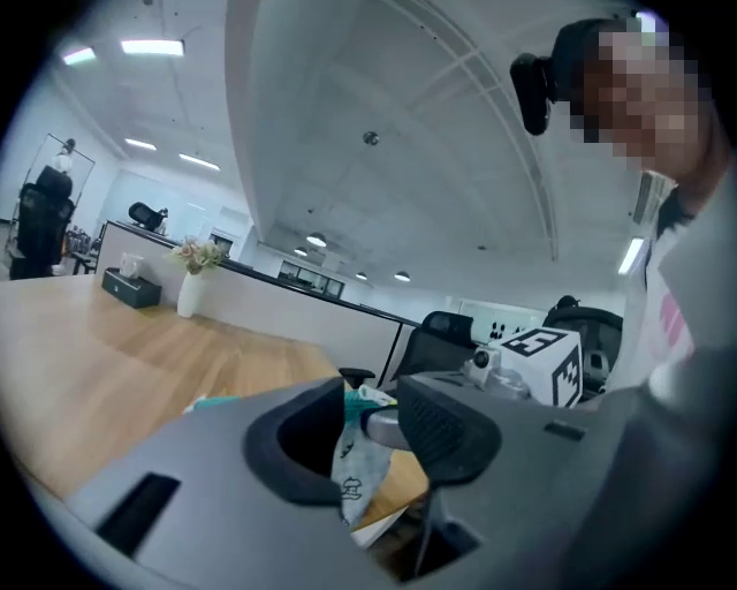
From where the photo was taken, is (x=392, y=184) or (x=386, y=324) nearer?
(x=386, y=324)

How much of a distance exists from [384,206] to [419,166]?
4.579ft

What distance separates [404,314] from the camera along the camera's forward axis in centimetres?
640.8

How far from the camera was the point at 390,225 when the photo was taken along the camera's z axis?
444.4cm

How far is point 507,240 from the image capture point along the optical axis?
3519mm

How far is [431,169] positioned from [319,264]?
473.8cm

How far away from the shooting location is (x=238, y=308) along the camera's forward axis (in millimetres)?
667

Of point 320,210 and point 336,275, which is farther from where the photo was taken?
point 336,275

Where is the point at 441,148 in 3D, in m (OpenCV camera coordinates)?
(1.095, -2.192, 2.050)

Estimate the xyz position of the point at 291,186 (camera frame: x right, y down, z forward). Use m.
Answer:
(-1.857, -2.591, 3.601)

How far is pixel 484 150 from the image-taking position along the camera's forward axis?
1810mm

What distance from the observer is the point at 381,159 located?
2.57 m

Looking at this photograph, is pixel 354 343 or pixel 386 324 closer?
pixel 354 343

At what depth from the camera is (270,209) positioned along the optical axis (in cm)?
366.9

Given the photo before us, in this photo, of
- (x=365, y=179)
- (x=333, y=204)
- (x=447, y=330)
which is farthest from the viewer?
(x=333, y=204)

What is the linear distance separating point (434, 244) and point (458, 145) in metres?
3.04

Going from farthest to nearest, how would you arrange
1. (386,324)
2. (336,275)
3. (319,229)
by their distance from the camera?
(336,275) → (319,229) → (386,324)

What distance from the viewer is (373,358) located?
1090 millimetres

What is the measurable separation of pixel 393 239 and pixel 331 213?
1976 mm

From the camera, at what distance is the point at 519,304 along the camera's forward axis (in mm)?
4214

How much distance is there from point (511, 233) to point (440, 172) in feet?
7.62

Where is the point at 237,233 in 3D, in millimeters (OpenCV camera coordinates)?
(-3485, -1596, 3840)

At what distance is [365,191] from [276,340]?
3696 millimetres
